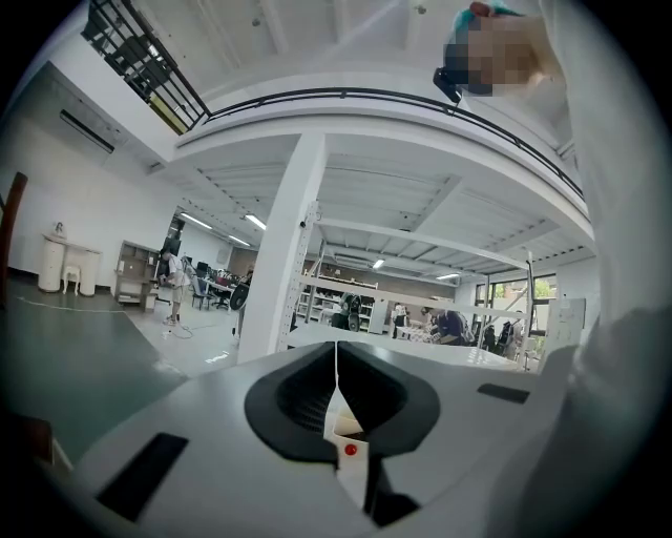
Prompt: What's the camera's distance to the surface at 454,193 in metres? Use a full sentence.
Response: Along the camera's viewing axis, the surface at 454,193 is 1.55 meters out.

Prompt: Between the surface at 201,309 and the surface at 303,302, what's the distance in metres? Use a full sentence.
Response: distance from the surface at 201,309 to the surface at 303,302 is roughly 3.52 meters

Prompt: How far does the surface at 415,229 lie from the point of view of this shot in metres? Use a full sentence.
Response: Looking through the camera, the surface at 415,229 is about 2.73 meters away.

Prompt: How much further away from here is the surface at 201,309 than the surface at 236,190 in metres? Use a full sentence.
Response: With the surface at 236,190 set to zero depth, the surface at 201,309 sits at 1.13 meters.

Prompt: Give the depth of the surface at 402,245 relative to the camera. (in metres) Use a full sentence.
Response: In camera coordinates, the surface at 402,245 has a depth of 1.24 meters.

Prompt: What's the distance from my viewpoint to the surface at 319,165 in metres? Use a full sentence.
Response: The camera is separated from the surface at 319,165 by 1.18 meters.

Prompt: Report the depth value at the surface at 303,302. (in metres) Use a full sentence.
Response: The picture puts the surface at 303,302 at a depth of 5.93 meters.

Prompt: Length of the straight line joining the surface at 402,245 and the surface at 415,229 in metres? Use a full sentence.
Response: Between the surface at 402,245 and the surface at 415,229, the distance is 1.84 meters.

